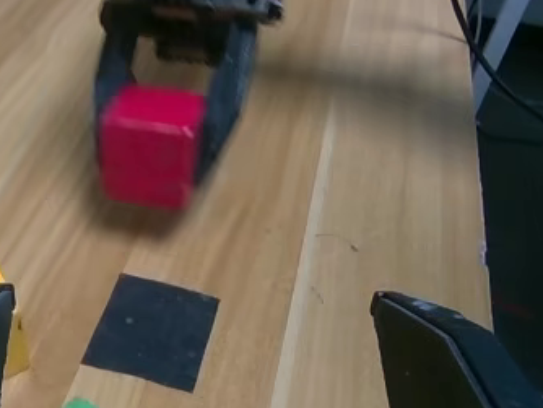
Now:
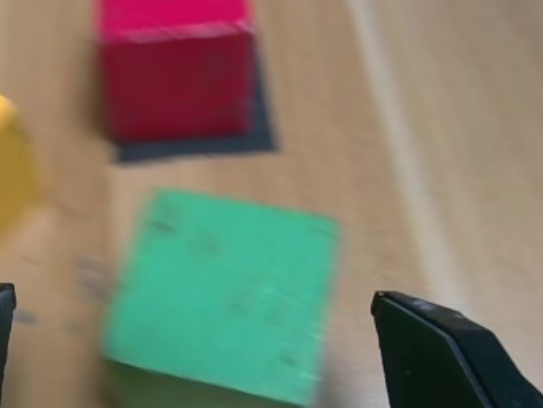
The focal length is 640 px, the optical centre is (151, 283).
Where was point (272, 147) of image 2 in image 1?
[189, 388]
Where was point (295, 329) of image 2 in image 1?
out of view
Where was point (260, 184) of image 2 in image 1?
out of view
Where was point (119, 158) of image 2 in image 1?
[88, 361]
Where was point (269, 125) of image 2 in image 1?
[195, 373]
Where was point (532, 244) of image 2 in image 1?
out of view
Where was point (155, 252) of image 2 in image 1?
out of view
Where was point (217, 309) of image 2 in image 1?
out of view
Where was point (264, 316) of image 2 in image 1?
out of view
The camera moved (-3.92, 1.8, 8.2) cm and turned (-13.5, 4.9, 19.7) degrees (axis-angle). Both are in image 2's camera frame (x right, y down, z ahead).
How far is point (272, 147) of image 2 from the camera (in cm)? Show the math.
In image 1: (189, 388)
Lens distortion: small
Corrected for the turn = (189, 388) rotated by (13.5, -4.9, -19.7) degrees = (142, 230)
Shift in x = 142 - 272 = -130 px
Pixels from centre = 142 - 151 = -9 px
Depth = (focal length * move right - pixels from centre * move ahead) / shift = (640 * (-3.92) - (-9) * 8.2) / (-130) = (-2508.8 - (-73.8)) / (-130) = -2435 / (-130) = 18.7 cm
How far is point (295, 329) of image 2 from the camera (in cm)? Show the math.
In image 1: out of view, so can't triangulate
Depth by eye: about 11.7 cm
